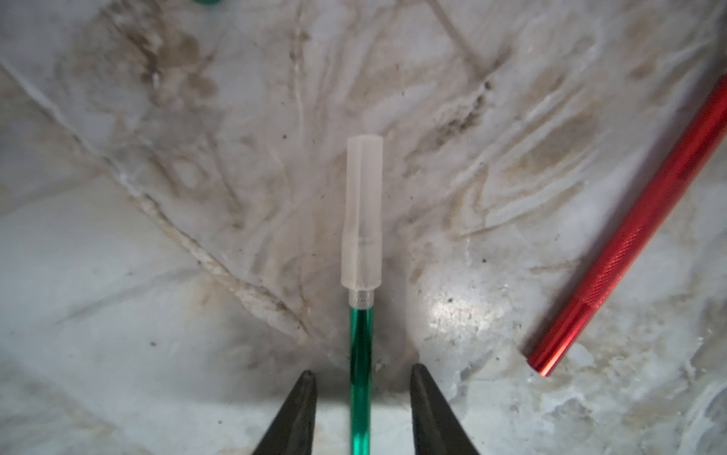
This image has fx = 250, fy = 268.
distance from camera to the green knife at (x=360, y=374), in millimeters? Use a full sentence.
The distance from the camera to the green knife at (x=360, y=374) is 80 millimeters.
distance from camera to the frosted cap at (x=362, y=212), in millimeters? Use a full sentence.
The distance from the camera to the frosted cap at (x=362, y=212) is 74 millimeters.
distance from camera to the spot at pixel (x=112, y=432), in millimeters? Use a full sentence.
The distance from the camera to the spot at pixel (x=112, y=432) is 96 millimeters.
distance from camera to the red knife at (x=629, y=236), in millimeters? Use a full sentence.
The distance from the camera to the red knife at (x=629, y=236) is 73 millimeters.
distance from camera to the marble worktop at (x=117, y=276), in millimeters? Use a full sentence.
The distance from the camera to the marble worktop at (x=117, y=276) is 80 millimeters.
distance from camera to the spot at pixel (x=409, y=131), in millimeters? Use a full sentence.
The distance from the camera to the spot at pixel (x=409, y=131) is 68 millimeters.
